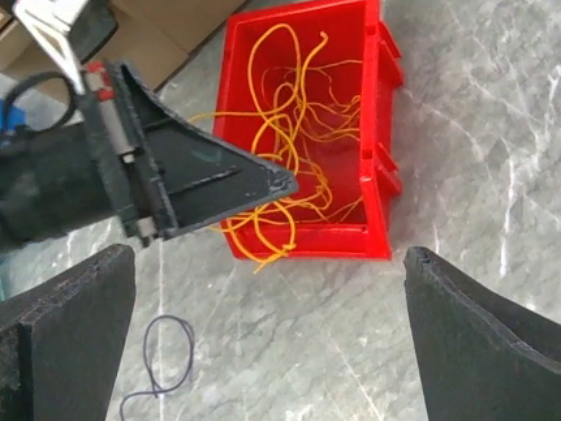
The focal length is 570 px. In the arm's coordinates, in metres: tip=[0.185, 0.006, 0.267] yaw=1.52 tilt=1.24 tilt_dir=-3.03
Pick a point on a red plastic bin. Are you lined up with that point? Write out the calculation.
Red plastic bin: pixel (363, 175)
Spot straight below the gripper: (448, 337)
Gap right in the image ≈ -0.031 m
Gap up in the image ≈ 0.094 m
Image right, in the arm's axes = (cos(yaw), sin(yaw)) = (cos(1.52), sin(1.52)) = (0.051, 0.999)
Image up, in the arm's axes = (-sin(yaw), cos(yaw)) = (-0.999, 0.051)
Move = gap right × image right + gap up × image up = -0.031 × (0.051, 0.999) + 0.094 × (-0.999, 0.051) = (-0.095, -0.026) m
New position = tip + move = (0.185, 0.006) + (-0.095, -0.026) = (0.090, -0.020) m
Length of the move = √((-0.095)² + (-0.026)²) = 0.098 m
Lined up (within 0.02 m)? 0.098 ≥ 0.02, so no
